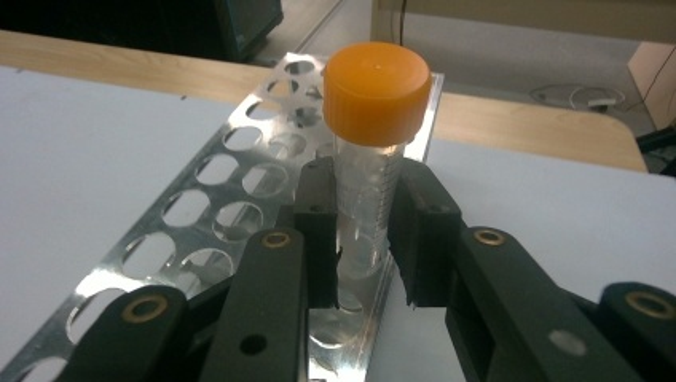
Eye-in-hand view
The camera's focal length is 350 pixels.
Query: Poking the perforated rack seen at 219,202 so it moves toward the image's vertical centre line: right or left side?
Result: left
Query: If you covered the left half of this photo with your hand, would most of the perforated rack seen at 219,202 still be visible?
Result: no
